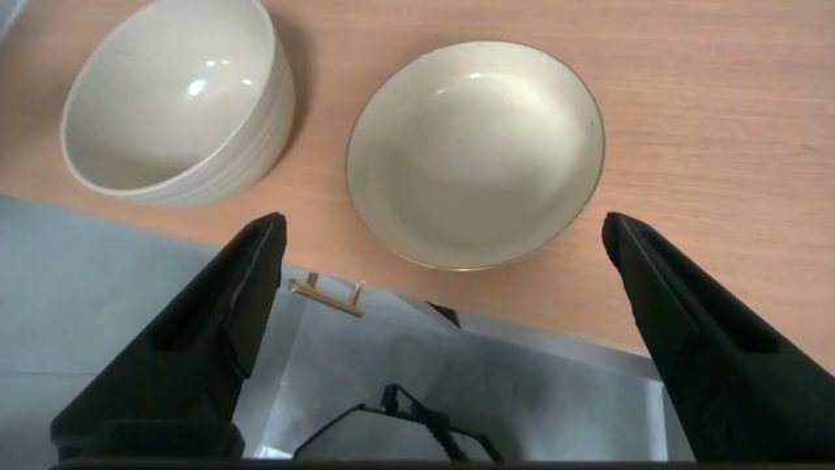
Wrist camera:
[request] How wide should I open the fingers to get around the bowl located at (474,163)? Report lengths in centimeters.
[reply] Around 15.8 cm across.
